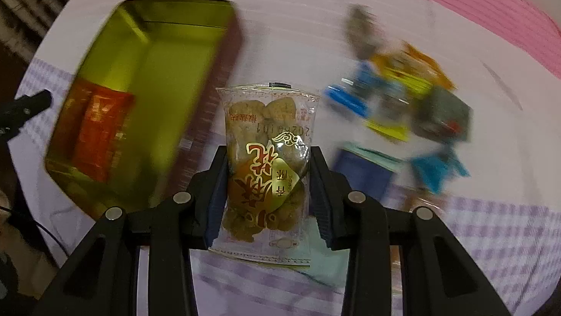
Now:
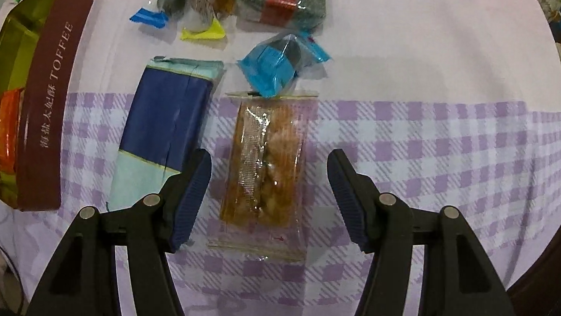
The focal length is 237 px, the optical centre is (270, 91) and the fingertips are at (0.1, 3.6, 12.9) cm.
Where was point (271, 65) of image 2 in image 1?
[440, 174]
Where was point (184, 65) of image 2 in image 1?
[380, 158]
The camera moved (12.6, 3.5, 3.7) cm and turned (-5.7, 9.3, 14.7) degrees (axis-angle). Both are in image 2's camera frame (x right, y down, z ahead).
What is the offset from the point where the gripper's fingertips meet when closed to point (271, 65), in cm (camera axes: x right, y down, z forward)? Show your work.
Same point in image 1: (440, 174)
Lens distortion: too large to triangulate
Depth ≈ 14.1 cm
Right of the camera = (x - centre x) × depth / focal length = (271 - 270) × 14.1 / 237 = 0.1 cm
Down from the camera = (y - centre y) × depth / focal length = (65 - 91) × 14.1 / 237 = -1.5 cm
From the fingertips = (right, down, depth) - fingertips = (0.1, -1.5, 14.1) - (0.1, 3.6, 12.9) = (0.0, -5.1, 1.2) cm
Between the fingers? no
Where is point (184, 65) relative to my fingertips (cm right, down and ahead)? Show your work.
Same point in image 1: (380, 158)
Lens distortion: too large to triangulate
Depth ≈ 15.6 cm
Right of the camera ≈ -6.0 cm
Down from the camera ≈ -1.8 cm
From the fingertips = (right, down, depth) - fingertips = (-6.0, -1.8, 15.6) - (0.1, 3.6, 12.9) = (-6.1, -5.4, 2.7) cm
Between the fingers? no
